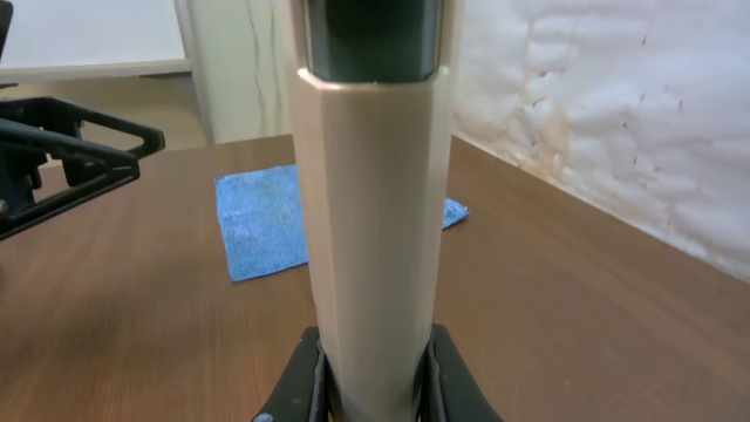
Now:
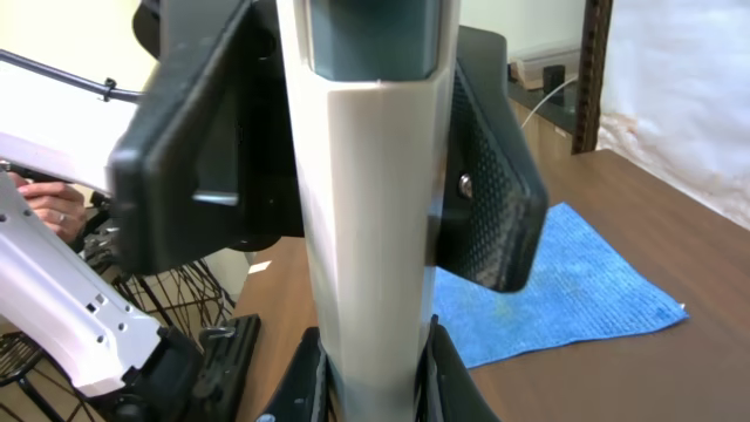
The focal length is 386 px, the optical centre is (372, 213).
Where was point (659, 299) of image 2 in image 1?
[448, 205]
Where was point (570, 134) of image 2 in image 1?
hidden
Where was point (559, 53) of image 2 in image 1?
hidden
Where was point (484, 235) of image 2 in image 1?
moved
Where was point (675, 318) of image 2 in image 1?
[460, 216]
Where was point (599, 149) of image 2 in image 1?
hidden
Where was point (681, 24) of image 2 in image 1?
out of view
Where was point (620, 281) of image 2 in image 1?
hidden
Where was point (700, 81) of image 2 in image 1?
[477, 45]
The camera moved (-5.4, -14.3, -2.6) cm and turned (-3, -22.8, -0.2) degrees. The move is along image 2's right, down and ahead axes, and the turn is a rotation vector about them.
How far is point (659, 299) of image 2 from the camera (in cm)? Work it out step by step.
Match in image 1: (448, 205)
Lens distortion: small
Corrected for the turn = (448, 205) rotated by (3, 22.8, 0.2) degrees = (632, 182)
Disparity in y = 182 - 299 = -117 px
Pixels from centre = 182 - 213 = -31 px
Depth = (focal length * move down - pixels from centre * move ahead) / disparity = (386 * (-14.3) - (-31) * (-2.6)) / (-117) = (-5519.8 - 80.6) / (-117) = -5600.4 / (-117) = 47.9 cm
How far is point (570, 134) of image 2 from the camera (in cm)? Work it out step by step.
Match in image 1: hidden, so can't triangulate
Depth by eye: about 101.2 cm
